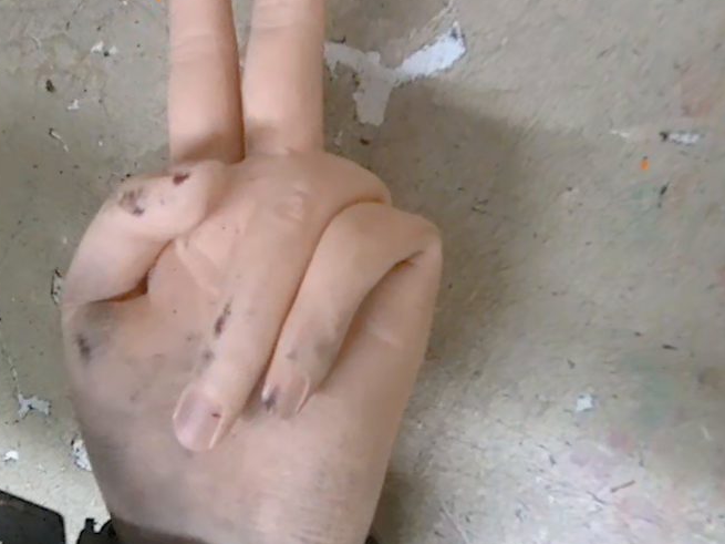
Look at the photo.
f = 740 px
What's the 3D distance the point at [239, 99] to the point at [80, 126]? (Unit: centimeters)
10.1
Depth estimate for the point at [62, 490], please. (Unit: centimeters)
24.4
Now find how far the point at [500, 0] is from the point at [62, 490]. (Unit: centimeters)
19.8
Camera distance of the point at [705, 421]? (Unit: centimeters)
17.2
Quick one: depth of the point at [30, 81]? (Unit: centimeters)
26.3
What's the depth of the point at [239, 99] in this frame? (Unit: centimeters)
17.8
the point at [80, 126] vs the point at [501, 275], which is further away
point at [80, 126]
